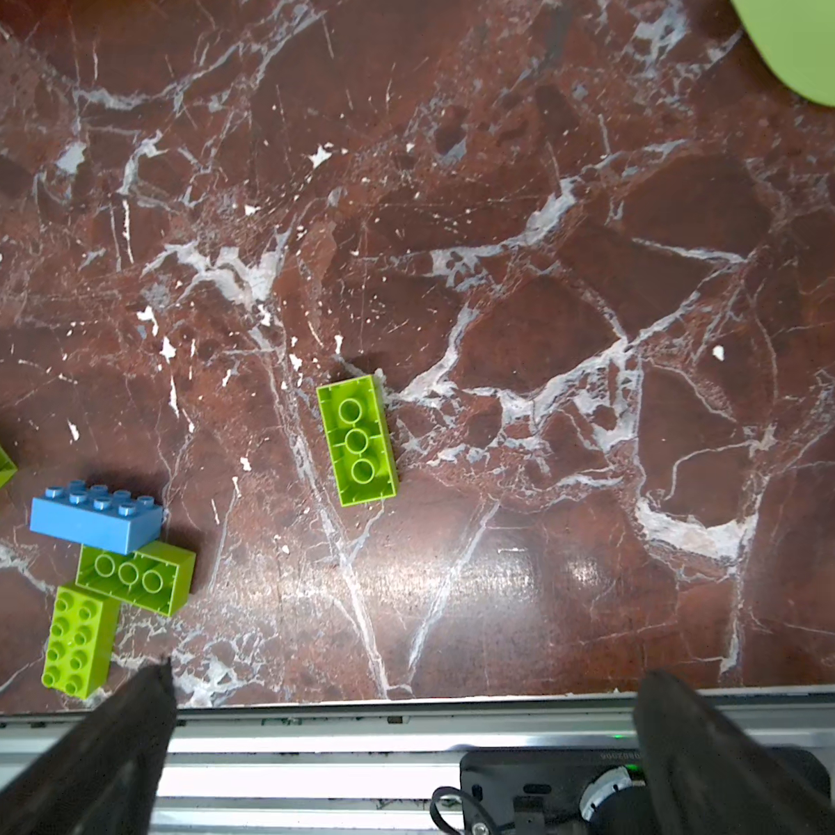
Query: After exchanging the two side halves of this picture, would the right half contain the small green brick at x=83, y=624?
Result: yes
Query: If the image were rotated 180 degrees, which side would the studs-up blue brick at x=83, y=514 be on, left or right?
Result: right
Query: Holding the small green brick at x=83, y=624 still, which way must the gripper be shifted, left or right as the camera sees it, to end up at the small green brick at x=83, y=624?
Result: left
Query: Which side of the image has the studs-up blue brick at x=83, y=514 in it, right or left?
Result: left
